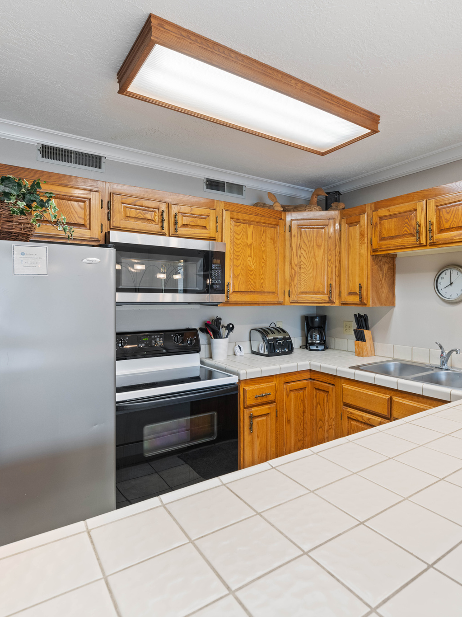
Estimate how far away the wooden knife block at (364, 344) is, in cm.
310.4
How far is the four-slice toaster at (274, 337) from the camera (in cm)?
315.8
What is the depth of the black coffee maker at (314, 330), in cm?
344.1
